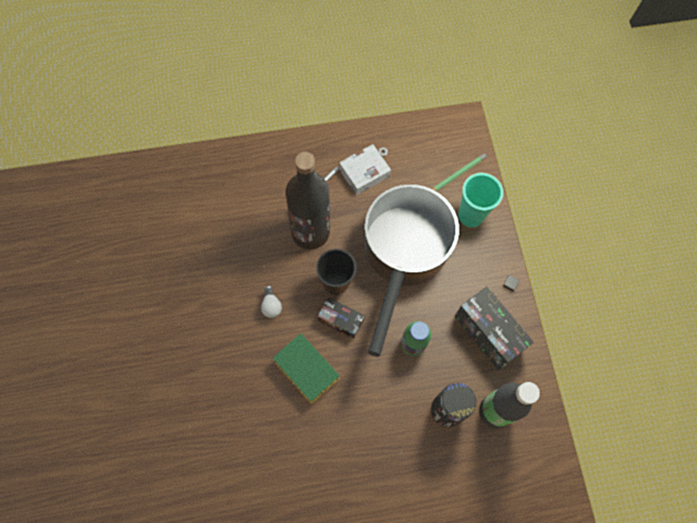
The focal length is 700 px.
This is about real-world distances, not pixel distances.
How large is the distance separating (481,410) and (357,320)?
272mm

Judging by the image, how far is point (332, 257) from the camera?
1.287 meters

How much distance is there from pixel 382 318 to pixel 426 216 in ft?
0.916

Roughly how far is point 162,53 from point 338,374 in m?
1.584

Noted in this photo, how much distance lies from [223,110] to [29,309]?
1187 mm

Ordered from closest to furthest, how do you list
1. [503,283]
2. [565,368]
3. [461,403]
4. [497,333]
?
[461,403], [497,333], [503,283], [565,368]

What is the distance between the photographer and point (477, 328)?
1.244 meters

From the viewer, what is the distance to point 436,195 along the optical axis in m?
1.302

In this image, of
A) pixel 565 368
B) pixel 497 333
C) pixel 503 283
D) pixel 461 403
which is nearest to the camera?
pixel 461 403

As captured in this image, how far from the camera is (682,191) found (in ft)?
7.408

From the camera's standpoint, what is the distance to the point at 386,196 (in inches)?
51.61

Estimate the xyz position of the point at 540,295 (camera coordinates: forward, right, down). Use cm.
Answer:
(213.1, 58.8, 10.5)

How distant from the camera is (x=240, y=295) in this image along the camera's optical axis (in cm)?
132.3

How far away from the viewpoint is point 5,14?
7.943ft

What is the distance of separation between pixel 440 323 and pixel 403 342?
9.8cm

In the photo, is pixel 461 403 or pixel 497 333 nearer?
pixel 461 403

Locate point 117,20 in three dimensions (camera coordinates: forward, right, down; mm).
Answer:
(2424, -805, -840)

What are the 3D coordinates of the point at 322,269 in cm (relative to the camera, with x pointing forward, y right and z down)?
(129.8, -4.8, 1.5)

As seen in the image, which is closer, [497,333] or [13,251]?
[497,333]

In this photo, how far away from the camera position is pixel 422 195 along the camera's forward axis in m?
1.328

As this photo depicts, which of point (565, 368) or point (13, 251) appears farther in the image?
point (565, 368)

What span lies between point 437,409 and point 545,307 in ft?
3.419

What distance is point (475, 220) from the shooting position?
133.6 cm
